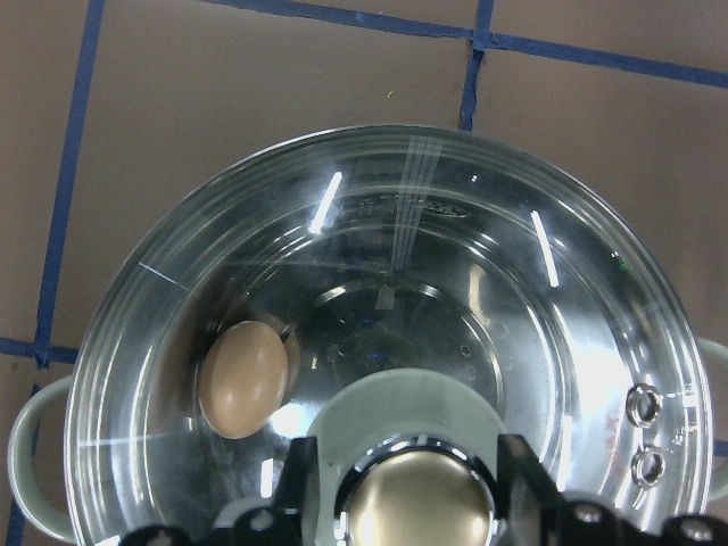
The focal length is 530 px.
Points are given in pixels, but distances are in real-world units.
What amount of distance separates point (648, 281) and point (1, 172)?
1.208ft

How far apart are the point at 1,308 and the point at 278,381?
198 mm

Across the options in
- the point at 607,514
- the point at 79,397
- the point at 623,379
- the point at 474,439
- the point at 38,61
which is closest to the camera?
the point at 607,514

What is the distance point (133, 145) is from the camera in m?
0.333

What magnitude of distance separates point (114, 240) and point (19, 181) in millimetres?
70

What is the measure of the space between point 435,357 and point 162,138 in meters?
0.217

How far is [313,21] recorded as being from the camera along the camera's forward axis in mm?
337

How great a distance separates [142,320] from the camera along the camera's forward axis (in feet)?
0.668

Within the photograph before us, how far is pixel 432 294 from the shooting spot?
11.47 inches

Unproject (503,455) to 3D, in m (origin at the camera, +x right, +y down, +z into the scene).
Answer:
(0.038, 0.051, 0.148)

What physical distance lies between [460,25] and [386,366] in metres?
0.221

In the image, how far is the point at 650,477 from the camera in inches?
8.43

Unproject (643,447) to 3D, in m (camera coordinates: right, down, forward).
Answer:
(0.114, 0.072, 0.217)

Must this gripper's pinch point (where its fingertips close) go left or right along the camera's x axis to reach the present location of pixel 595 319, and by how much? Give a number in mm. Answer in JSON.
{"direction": "right", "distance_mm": 88}

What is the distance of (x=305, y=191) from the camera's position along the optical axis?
0.215 metres

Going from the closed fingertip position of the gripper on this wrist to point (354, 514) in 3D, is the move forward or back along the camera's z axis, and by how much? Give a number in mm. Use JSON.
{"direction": "back", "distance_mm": 26}

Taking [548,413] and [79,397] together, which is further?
[548,413]

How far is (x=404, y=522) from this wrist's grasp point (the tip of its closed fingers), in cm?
2.9

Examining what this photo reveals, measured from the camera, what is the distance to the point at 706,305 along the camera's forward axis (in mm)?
340

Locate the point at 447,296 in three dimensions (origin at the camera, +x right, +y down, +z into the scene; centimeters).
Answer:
(4.4, 1.3, 28.9)

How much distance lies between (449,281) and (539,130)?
129mm

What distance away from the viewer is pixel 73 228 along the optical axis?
0.332 m

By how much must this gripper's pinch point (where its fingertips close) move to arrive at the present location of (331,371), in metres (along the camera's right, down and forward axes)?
(-0.031, -0.004, 0.131)

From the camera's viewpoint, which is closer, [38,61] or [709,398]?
[709,398]

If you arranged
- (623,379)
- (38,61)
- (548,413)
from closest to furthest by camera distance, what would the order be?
(623,379)
(548,413)
(38,61)

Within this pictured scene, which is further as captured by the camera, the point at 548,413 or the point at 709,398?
the point at 548,413

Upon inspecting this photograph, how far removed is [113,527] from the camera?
0.655 ft
